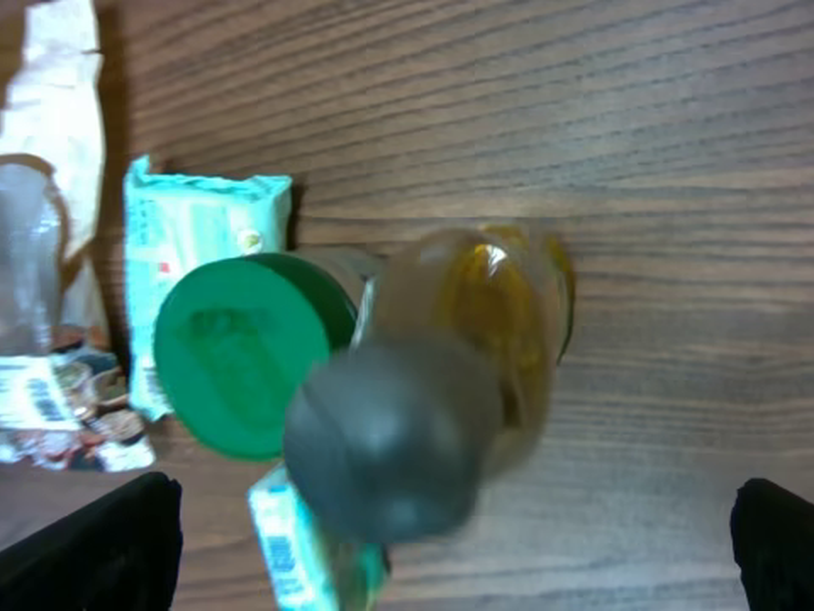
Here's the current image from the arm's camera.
Judging by the picture, is the gripper right of the green-lidded jar at (258, 314) or left of it?
right
Does the gripper have to shift right to be in line with the teal packet at (329, 571), which stays put?
no
Picture-wise, does getting the green-lidded jar at (258, 314) to the teal packet at (329, 571) require moving it down or up?
down
fingertips short of the teal packet at (329, 571) after moving the gripper 19 cm forward?
no
